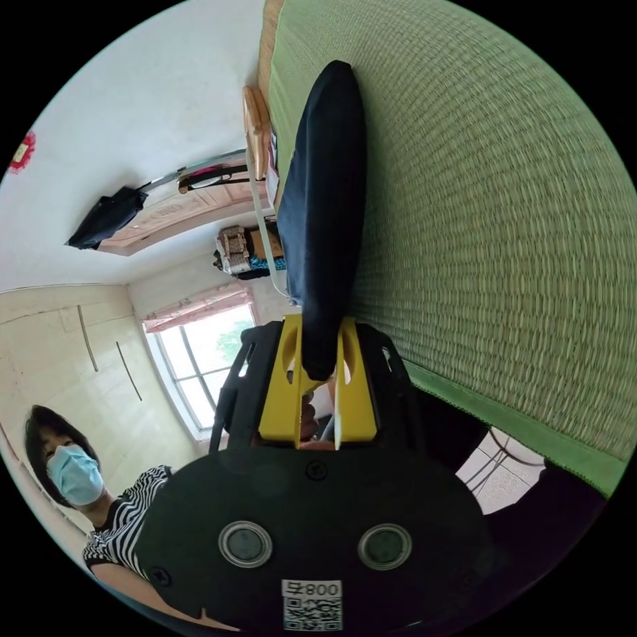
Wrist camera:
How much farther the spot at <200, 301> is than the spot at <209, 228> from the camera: 132 centimetres.
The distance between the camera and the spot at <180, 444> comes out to 431 centimetres.
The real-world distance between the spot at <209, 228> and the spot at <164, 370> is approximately 449 centimetres.
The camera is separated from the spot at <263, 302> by 465 centimetres.
